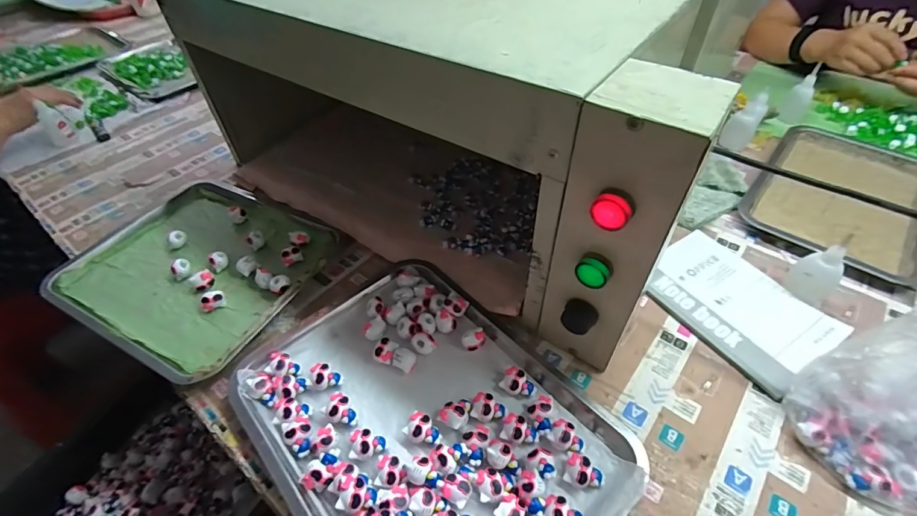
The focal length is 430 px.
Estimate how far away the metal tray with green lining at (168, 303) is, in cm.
56.8
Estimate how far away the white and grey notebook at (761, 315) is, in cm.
50.8
